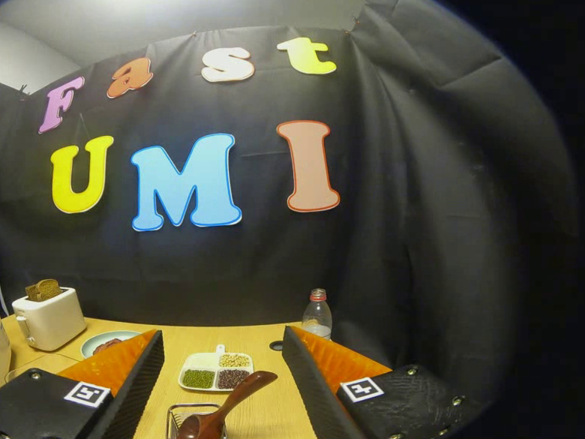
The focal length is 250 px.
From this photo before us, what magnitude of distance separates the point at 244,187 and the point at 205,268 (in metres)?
0.29

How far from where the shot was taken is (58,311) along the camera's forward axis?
0.37 meters

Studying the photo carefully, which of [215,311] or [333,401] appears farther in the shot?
[215,311]

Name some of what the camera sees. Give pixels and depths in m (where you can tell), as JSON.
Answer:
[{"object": "brown wooden spoon", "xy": [221, 410]}, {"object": "wooden table", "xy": [262, 422]}, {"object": "plate", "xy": [91, 345], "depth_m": 0.387}, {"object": "plastic bottle", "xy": [317, 313], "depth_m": 0.426}, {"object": "white toaster", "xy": [48, 316], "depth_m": 0.319}]

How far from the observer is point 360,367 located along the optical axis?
0.10 metres

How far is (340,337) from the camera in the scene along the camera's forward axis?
71.9cm

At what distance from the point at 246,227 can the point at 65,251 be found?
675mm

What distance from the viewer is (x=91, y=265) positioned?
0.58 m

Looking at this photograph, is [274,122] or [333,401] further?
[274,122]

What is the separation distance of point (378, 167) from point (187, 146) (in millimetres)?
592

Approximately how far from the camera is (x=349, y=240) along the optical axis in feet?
2.37

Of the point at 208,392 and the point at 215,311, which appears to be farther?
the point at 215,311

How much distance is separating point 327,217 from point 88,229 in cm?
78.9

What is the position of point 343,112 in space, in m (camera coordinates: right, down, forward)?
(0.195, -0.395, 0.718)

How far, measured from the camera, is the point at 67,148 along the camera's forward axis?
0.57m

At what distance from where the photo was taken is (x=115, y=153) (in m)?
0.62

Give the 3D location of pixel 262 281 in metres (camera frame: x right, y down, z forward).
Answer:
(-0.084, 0.208, 0.684)

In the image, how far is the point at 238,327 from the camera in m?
0.66
